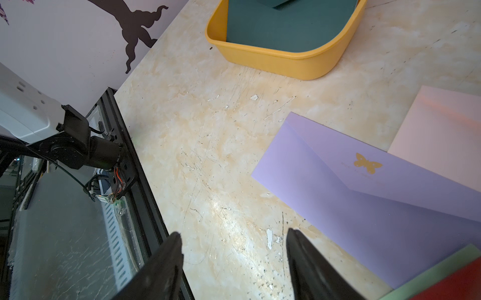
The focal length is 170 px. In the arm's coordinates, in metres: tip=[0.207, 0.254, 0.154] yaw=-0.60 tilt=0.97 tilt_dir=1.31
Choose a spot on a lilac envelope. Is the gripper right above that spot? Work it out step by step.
Lilac envelope: pixel (364, 202)
Going straight down, the gripper lands at: (284, 233)
Error right in the image: about 0.090 m
Error up in the image: about 0.030 m
Image right, in the arm's axes = (cos(yaw), sin(yaw)) = (cos(-0.60), sin(-0.60)) = (0.825, -0.565)
Image up, in the arm's axes = (-sin(yaw), cos(yaw)) = (0.565, 0.825)
Move = error right * image right + error up * image up = 0.090 * (0.825, -0.565) + 0.030 * (0.565, 0.825) = (0.091, -0.026) m
Goal = tip + move = (0.207, 0.254) + (0.091, -0.026) = (0.298, 0.228) m
Length of the move = sqrt(0.091^2 + (-0.026)^2) = 0.095 m
Lined up (within 0.02 m)? 0.095 >= 0.02, so no
